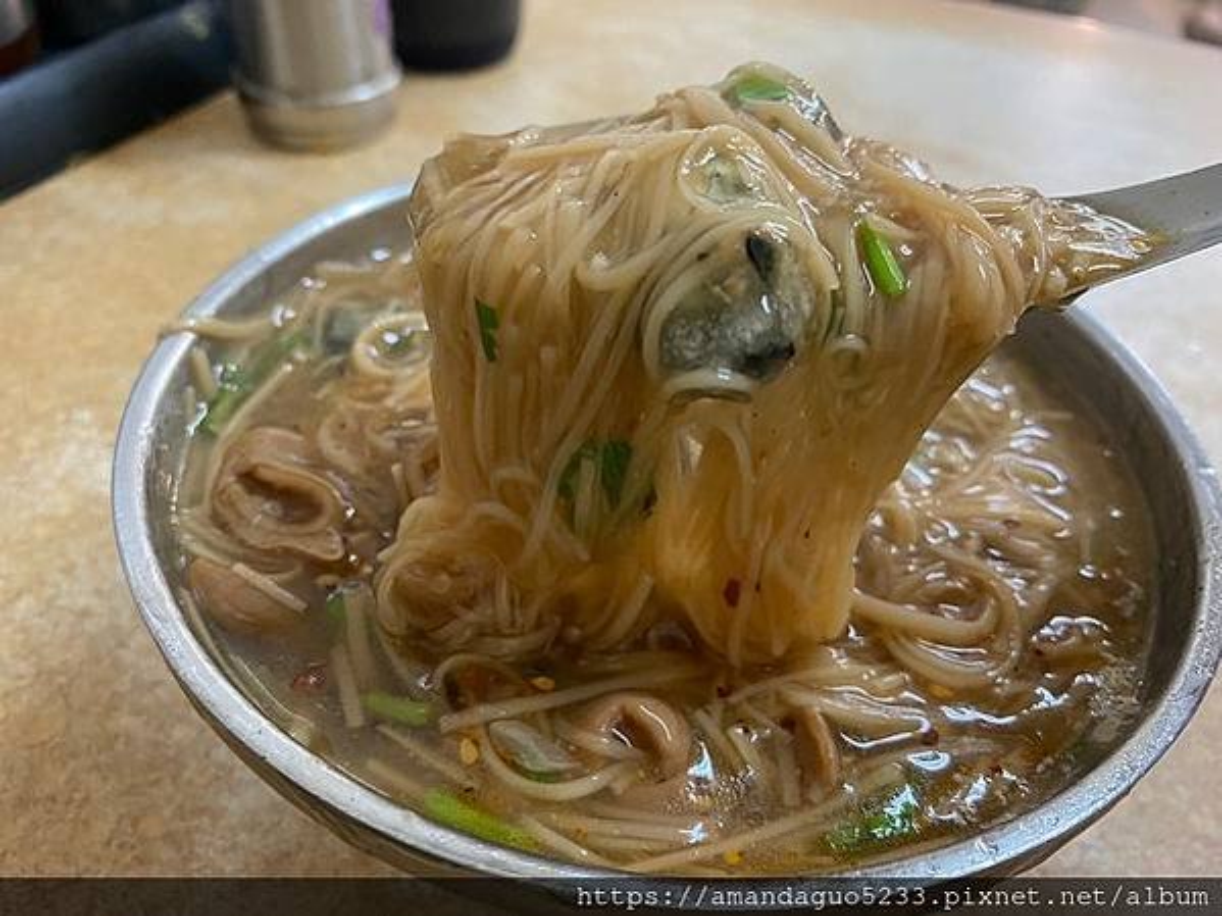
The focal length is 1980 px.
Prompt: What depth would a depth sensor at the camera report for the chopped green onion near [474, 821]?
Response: It's roughly 263 mm from the lens.

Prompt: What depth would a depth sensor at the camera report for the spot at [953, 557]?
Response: It's roughly 307 mm from the lens.

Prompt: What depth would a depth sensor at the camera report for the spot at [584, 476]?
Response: It's roughly 270 mm from the lens.

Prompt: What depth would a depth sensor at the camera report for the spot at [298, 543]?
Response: It's roughly 302 mm from the lens.

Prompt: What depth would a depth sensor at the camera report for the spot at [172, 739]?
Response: It's roughly 299 mm from the lens.

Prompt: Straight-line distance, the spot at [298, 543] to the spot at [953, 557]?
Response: It's about 101 mm.

